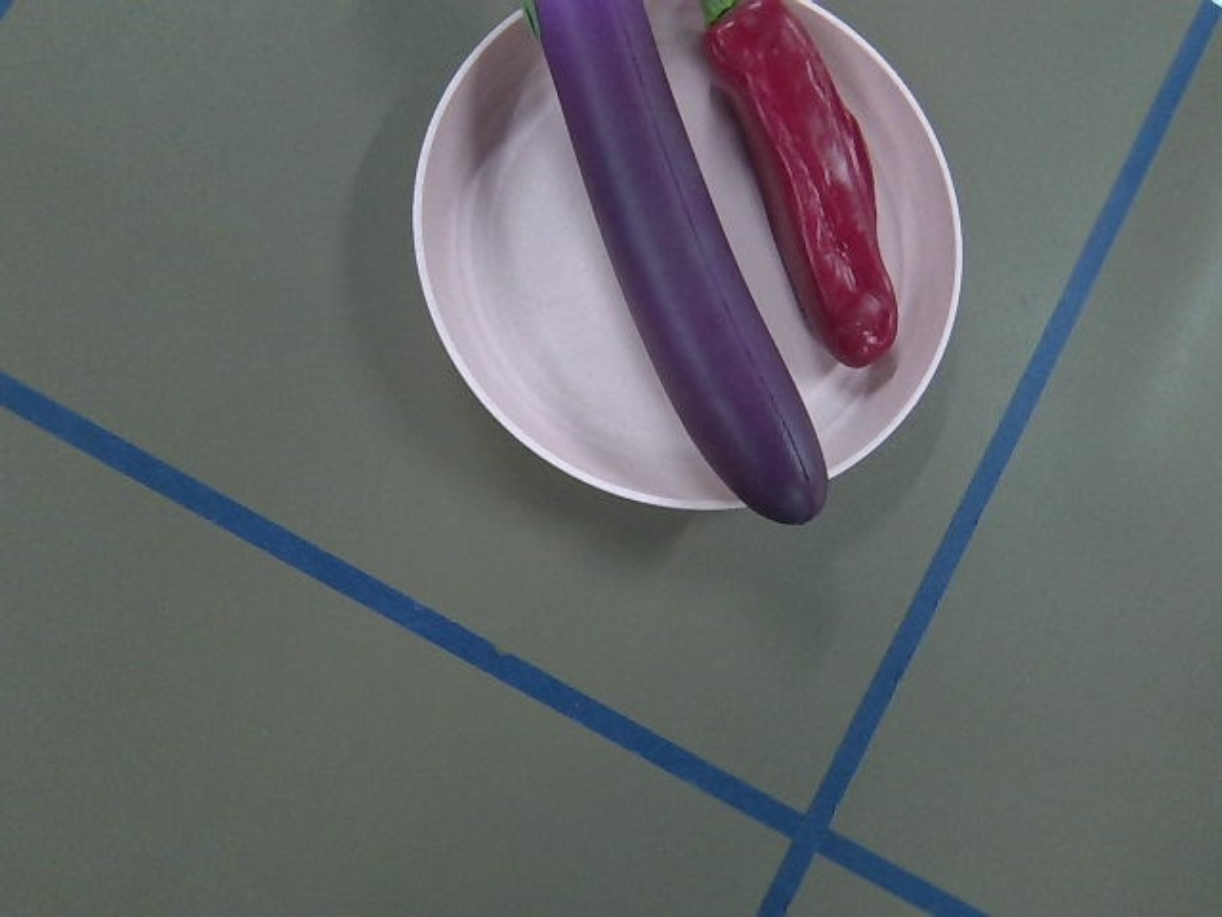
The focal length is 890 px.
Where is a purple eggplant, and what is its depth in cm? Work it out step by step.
Position in the image: (715, 354)
Edges: (619, 281), (726, 238)
Apparent size = √((726 - 619)² + (281 - 238)²) = 115 px
Physical size ≈ 3.7 cm
Depth = focal length × physical size / apparent size = 890 × 3.7 / 115 = 28.6 cm
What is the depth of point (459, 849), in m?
0.309
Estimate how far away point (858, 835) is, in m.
0.329
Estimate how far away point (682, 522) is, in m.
0.331
